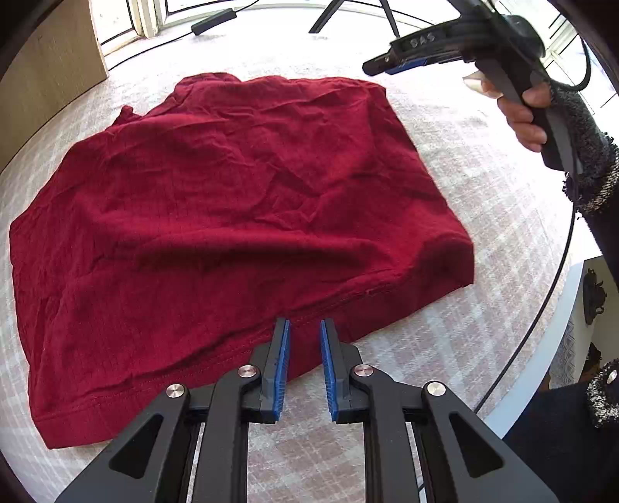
(1) Quick one: how much further out is pixel 494,323 than the dark red crumpled knit garment at 232,217 (cm)?
Solution: 4.9cm
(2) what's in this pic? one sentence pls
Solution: A dark red piece of fabric lies on a round table with a pale checked cover, with gripper jaws at the bottom and a hand holding a black handheld device at the upper right.
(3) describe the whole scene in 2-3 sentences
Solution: A crumpled red cloth item is spread over a light checked tablecloth on a round table, next to bright windows. Two dark gripper fingers with blue tips reach in from the bottom edge. On the right, someone in dark sleeves with speckled cuffs holds a black cabled device with its own jaws.
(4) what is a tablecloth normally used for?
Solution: It covers a table to protect or decorate its surface.
(5) How far does the camera sit from pixel 120,267 (cm)?
Solution: 15.0cm
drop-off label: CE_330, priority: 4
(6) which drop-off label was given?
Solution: CE_330
(7) dist the dark red crumpled knit garment at 232,217 to pixel 120,267 (cm)?
Solution: 10.4cm
